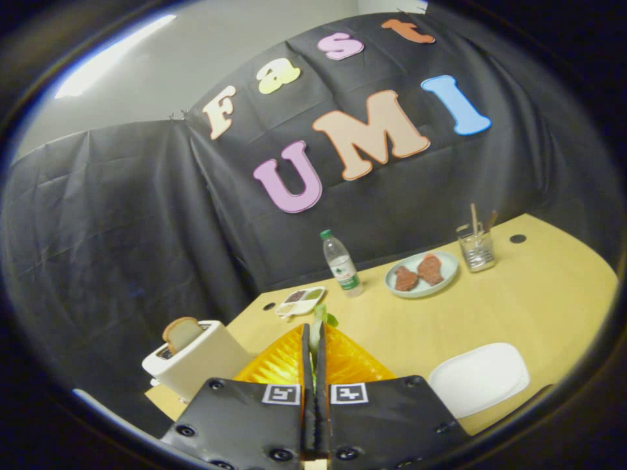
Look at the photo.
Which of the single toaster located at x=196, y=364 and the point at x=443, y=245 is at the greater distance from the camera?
The point at x=443, y=245

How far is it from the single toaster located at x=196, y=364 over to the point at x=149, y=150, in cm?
123.7 centimeters

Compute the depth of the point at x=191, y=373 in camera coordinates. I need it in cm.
26.3 centimeters

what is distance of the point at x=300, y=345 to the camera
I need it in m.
0.108 meters

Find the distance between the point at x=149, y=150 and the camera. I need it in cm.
85.2 centimeters

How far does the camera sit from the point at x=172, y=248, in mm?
850 millimeters

